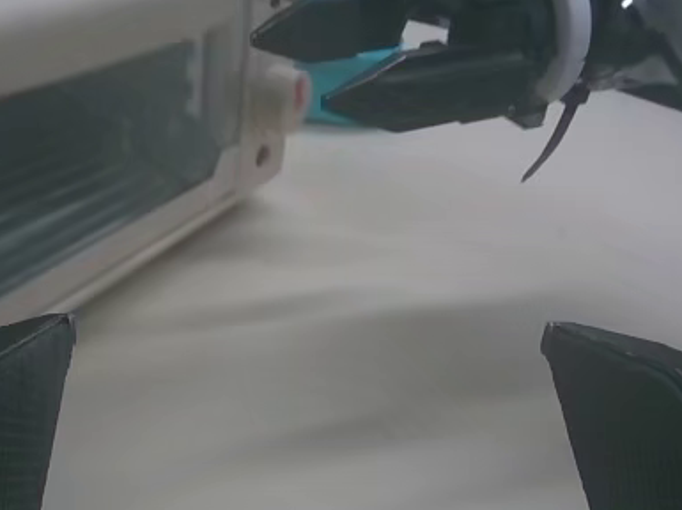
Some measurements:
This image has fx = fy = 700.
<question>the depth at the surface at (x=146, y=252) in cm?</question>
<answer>32.6 centimetres</answer>
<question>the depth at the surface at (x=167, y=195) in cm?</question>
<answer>33.1 centimetres</answer>
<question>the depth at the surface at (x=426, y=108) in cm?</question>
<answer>27.1 centimetres</answer>
